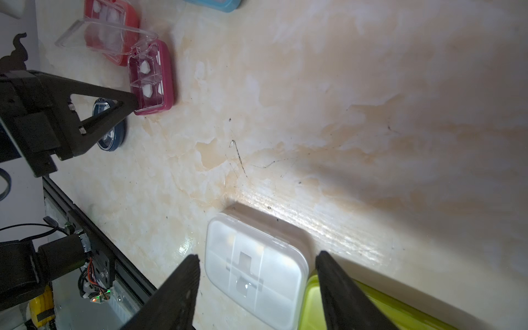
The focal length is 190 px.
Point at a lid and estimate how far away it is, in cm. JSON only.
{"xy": [255, 267], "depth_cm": 15.7}
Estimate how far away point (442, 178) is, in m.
0.108
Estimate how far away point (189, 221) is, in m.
0.224
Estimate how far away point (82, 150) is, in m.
0.180
